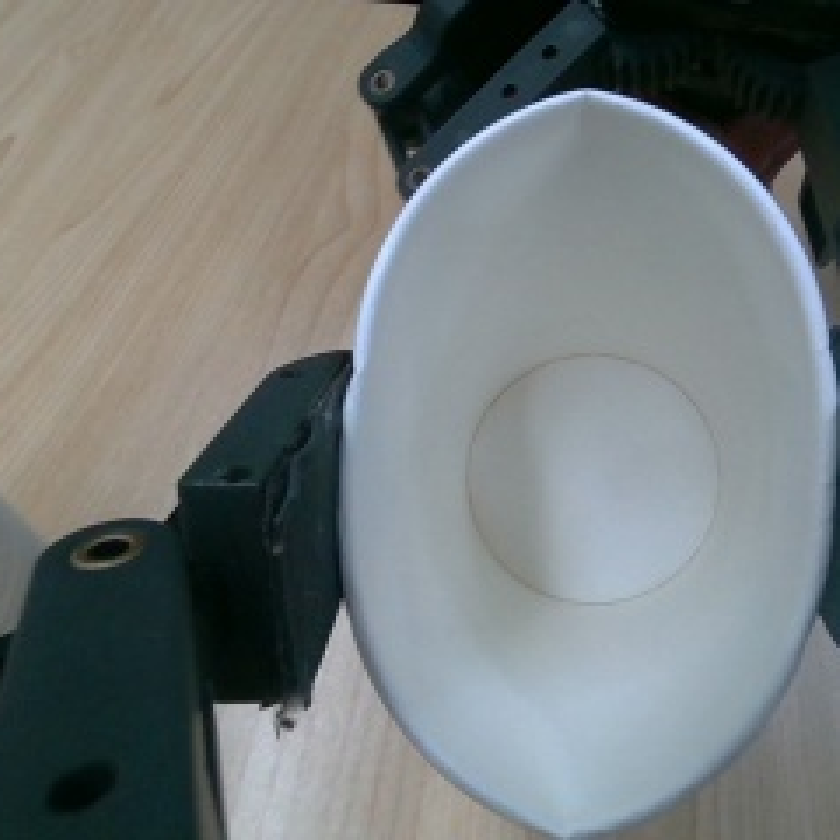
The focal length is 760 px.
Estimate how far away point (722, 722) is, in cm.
8.6
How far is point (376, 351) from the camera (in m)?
0.09
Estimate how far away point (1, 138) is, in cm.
33.2
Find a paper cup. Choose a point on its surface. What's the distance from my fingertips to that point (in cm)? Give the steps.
Where the fingertips would meet: pixel (589, 434), depth ≈ 11.2 cm
Paper cup: pixel (589, 446), depth ≈ 11.8 cm
Ahead = object depth - fingertip depth = 11.8 - 11.2 = 0.6 cm
Right of the fingertips ≈ 0.1 cm
Down from the fingertips ≈ 0.2 cm
Total distance = √(ahead² + right² + down²) = √(0.6² + 0.1² + 0.2²) = 0.6 cm
